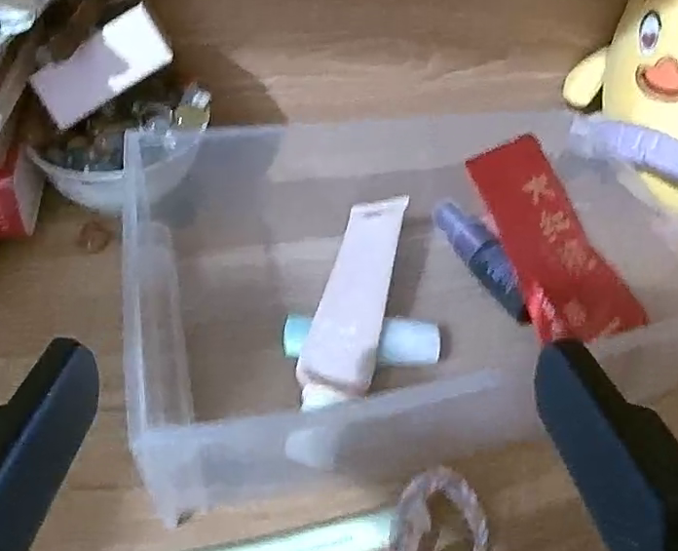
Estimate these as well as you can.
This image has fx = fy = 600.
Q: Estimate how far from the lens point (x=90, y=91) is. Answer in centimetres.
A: 27.9 cm from the camera.
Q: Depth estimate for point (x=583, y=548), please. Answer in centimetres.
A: 22.5 cm.
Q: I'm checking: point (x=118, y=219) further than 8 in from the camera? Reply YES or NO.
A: YES
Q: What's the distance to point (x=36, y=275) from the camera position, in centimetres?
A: 30.0 cm from the camera.
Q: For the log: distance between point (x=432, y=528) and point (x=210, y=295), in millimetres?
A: That's roughly 160 mm.
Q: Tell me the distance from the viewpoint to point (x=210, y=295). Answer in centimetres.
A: Close to 30.6 cm.
